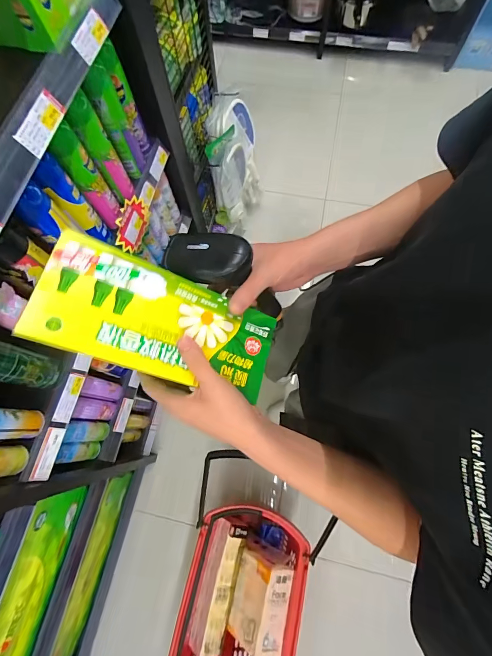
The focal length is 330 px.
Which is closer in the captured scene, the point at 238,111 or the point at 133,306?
the point at 133,306

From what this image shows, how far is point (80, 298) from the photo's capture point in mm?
304

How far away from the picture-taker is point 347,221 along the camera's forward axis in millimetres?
394

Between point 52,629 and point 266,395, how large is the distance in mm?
952

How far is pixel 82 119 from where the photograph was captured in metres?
0.59

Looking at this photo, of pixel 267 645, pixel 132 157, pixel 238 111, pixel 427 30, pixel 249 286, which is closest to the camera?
pixel 249 286

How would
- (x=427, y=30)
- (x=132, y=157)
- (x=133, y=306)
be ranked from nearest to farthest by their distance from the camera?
(x=133, y=306) < (x=132, y=157) < (x=427, y=30)

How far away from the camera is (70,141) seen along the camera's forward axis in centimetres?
57.3

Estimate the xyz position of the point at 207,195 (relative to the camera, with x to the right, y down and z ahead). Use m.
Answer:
(-0.161, -0.584, 1.372)

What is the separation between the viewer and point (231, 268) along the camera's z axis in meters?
0.35

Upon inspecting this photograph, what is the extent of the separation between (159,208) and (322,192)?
105.6cm

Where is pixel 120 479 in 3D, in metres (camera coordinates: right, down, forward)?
(-0.411, 0.483, 1.125)

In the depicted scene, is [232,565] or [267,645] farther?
[232,565]

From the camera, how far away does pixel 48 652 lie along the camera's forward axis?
3.181 ft

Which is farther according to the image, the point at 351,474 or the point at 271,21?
the point at 271,21

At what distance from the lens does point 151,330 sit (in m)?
0.33

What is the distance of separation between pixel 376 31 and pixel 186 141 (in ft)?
5.65

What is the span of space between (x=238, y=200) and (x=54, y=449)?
42.63 inches

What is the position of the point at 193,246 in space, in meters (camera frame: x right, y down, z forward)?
(-0.058, -0.096, 0.364)

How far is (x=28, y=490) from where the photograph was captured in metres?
0.63

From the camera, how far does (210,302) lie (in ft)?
1.20

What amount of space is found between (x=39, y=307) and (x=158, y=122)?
770mm

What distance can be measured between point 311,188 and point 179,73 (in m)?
1.03
